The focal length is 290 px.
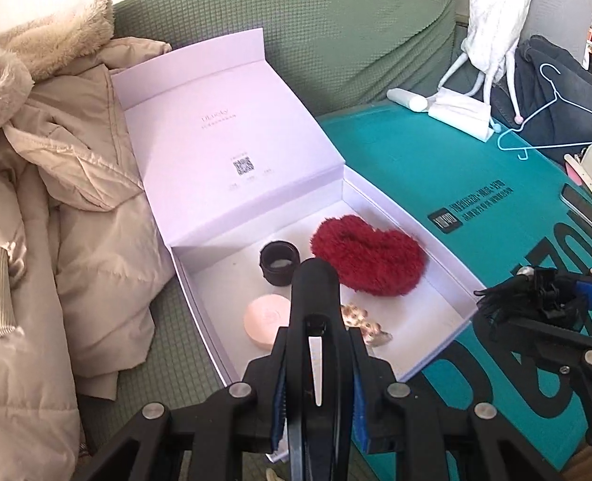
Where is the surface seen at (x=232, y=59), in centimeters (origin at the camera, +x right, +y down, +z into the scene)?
(-11.3, -30.7, 41.5)

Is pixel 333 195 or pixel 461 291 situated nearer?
pixel 461 291

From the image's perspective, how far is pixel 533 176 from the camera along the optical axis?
1.500ft

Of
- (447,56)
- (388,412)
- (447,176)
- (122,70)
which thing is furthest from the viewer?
(447,56)

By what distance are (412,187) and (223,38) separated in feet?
1.322

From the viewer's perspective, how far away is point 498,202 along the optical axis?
0.413 m

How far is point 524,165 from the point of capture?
1.583 feet

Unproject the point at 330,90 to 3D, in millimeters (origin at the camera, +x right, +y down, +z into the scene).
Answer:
(77, -369, 642)

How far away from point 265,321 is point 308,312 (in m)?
0.184

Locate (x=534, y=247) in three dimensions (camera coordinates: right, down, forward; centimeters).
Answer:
(37.6, 0.5, 34.5)

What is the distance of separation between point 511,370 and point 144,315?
447 millimetres

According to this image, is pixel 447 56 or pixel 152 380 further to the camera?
pixel 447 56

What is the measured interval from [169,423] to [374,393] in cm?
6.1

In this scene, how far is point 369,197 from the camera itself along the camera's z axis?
1.218 feet

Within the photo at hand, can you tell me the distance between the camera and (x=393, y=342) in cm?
28.6

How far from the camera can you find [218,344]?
0.290 metres

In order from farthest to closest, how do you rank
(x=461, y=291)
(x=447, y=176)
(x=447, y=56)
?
(x=447, y=56) > (x=447, y=176) > (x=461, y=291)

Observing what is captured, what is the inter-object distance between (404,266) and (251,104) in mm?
314

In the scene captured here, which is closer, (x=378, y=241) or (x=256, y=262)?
(x=378, y=241)

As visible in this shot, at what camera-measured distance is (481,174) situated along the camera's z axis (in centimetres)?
46.4

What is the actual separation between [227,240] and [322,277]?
252 mm

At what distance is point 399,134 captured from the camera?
21.94 inches

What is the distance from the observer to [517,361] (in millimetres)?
247
